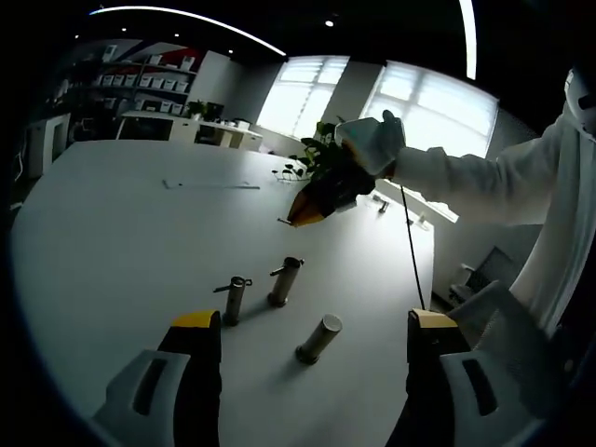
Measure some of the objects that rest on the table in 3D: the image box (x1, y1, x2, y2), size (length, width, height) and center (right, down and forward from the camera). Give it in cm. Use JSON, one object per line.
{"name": "metal cylinder", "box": [213, 277, 252, 326], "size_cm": [3.3, 1.4, 6.3], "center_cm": [-6.5, 7.8, 17.0]}
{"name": "metal cylinder", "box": [295, 314, 343, 365], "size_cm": [2.2, 1.7, 6.4], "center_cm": [1.8, 11.5, 16.3]}
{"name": "metal cylinder", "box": [267, 257, 304, 307], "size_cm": [2.7, 1.6, 6.4], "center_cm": [-2.0, 7.1, 22.3]}

